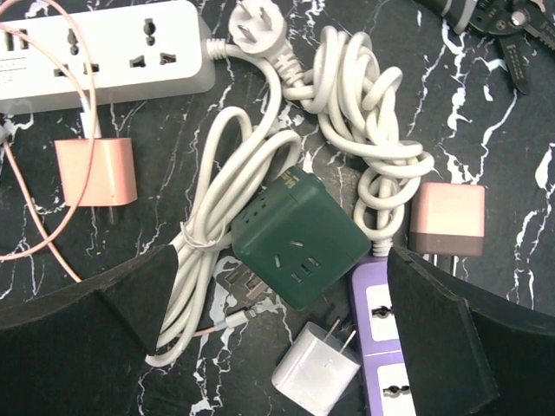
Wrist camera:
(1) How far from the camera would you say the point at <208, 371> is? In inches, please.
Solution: 10.4 inches
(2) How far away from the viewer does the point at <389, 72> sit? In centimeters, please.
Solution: 20.5 centimeters
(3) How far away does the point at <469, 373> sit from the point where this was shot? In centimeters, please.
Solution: 7.7 centimeters
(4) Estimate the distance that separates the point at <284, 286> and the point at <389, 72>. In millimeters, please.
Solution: 131 millimeters
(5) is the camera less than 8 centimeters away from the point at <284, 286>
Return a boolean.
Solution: false
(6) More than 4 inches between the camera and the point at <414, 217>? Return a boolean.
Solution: true
